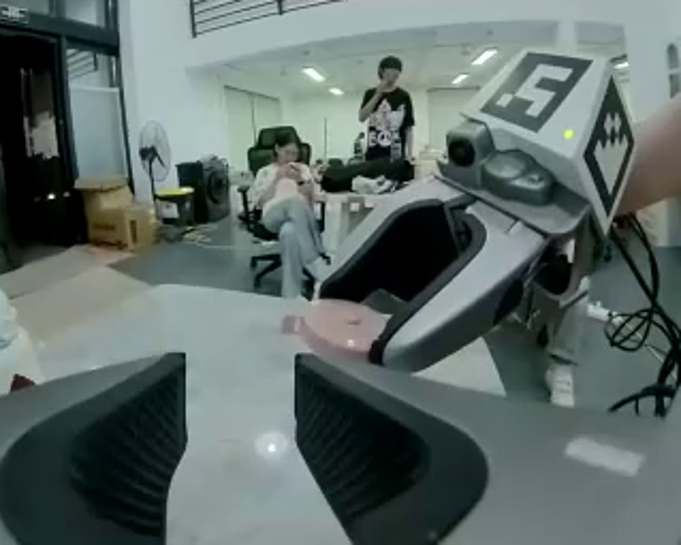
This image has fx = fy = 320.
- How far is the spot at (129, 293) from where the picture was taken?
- 2.07 m from the camera.
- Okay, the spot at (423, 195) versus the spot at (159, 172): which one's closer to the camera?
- Should be the spot at (423, 195).
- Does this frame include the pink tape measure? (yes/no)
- Yes.
